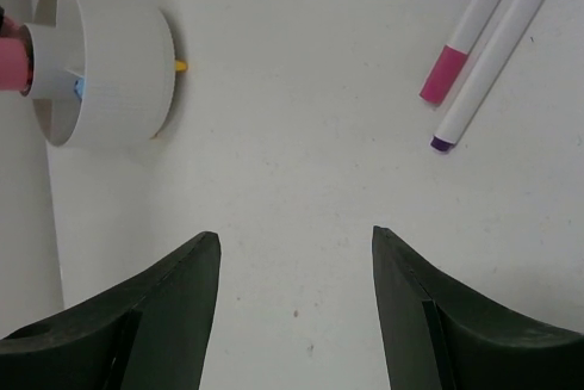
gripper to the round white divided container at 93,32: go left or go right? left
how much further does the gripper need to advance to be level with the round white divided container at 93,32 25.6 cm
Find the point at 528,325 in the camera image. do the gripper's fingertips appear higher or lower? higher
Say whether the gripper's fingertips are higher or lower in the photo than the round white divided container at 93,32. lower
